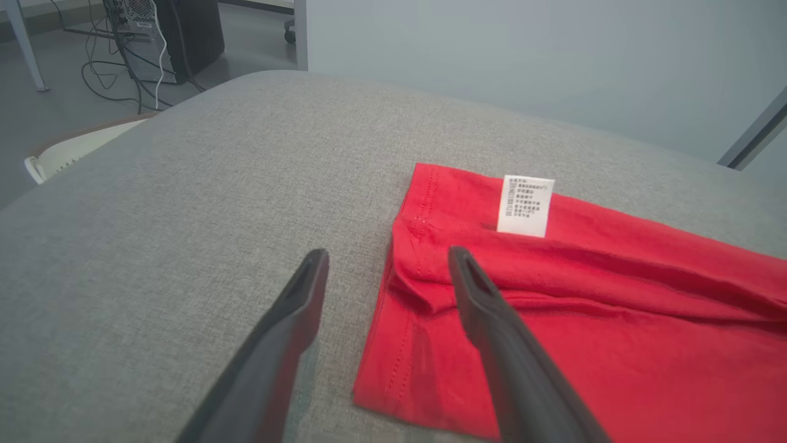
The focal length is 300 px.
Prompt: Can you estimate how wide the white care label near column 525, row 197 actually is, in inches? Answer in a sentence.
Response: The real width of the white care label near column 525, row 197 is roughly 1.1 inches.

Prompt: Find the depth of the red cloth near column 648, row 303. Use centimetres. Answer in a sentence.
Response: The red cloth near column 648, row 303 is at a depth of 16.2 centimetres.

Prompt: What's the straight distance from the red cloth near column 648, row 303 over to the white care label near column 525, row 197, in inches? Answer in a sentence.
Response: Measured in 3D, the distance from the red cloth near column 648, row 303 to the white care label near column 525, row 197 is 3.5 inches.

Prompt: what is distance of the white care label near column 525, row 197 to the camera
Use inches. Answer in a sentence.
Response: The estimated depth of the white care label near column 525, row 197 from the camera is 6.7 inches.

